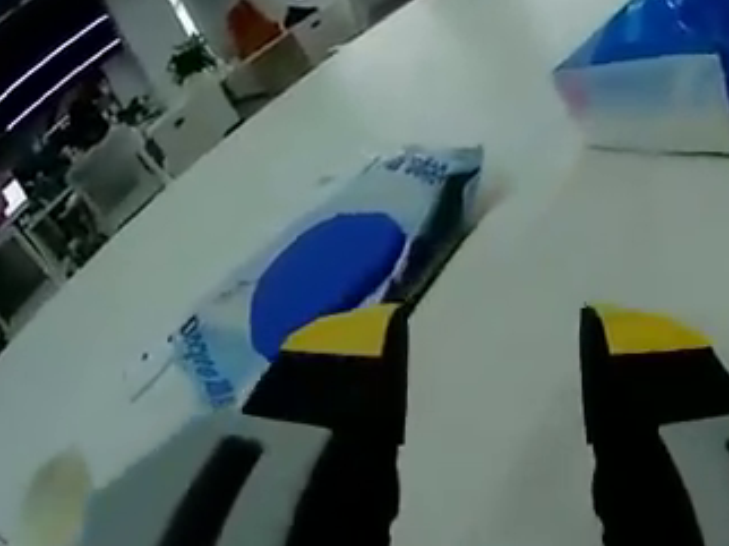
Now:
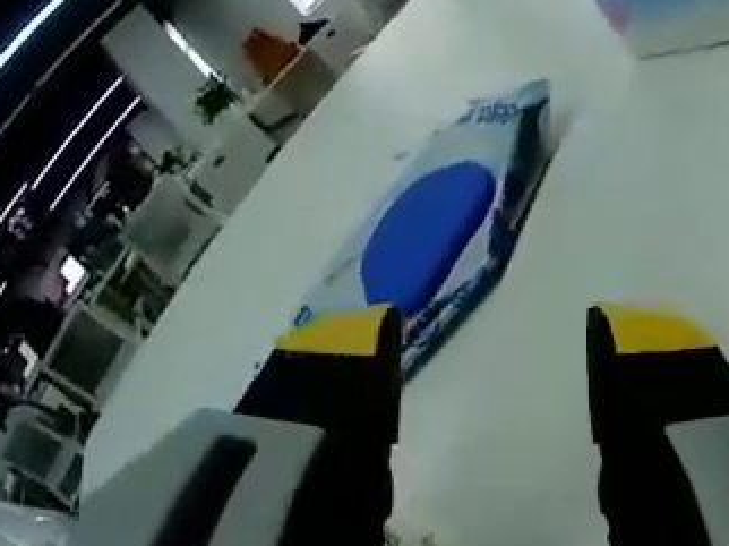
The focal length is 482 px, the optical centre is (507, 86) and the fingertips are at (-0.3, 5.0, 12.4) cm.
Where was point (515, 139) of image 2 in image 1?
[434, 204]
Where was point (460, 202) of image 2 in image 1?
[365, 254]
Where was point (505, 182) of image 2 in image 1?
[412, 247]
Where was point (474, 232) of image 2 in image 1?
[371, 291]
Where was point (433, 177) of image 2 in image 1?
[344, 220]
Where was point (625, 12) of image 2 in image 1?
[584, 96]
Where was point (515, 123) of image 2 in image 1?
[439, 187]
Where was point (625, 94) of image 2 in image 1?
[566, 181]
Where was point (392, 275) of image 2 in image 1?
[283, 310]
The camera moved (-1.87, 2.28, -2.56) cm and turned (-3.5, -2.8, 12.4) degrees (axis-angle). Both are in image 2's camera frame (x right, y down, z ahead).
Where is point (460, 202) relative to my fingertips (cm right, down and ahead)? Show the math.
Same point in image 1: (365, 254)
Lens distortion: too large to triangulate
Depth by eye ≈ 28.1 cm
Right of the camera = (x - centre x) * depth / focal length = (460 - 507) * 28.1 / 482 = -2.7 cm
Down from the camera = (y - centre y) * depth / focal length = (202 - 86) * 28.1 / 482 = 6.8 cm
Offset = (right, down, depth) - fingertips = (-2.7, 6.8, 28.1) - (-0.3, 5.0, 12.4) = (-2.4, 1.8, 15.7) cm
Between the fingers? no
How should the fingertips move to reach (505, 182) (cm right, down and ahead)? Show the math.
Same point in image 1: (412, 247)
Lens distortion: too large to triangulate
Depth by eye ≈ 26.3 cm
Right of the camera = (x - centre x) * depth / focal length = (505 - 507) * 26.3 / 482 = -0.1 cm
Down from the camera = (y - centre y) * depth / focal length = (182 - 86) * 26.3 / 482 = 5.2 cm
Offset = (right, down, depth) - fingertips = (-0.1, 5.2, 26.3) - (-0.3, 5.0, 12.4) = (0.2, 0.2, 13.9) cm
Between the fingers? no
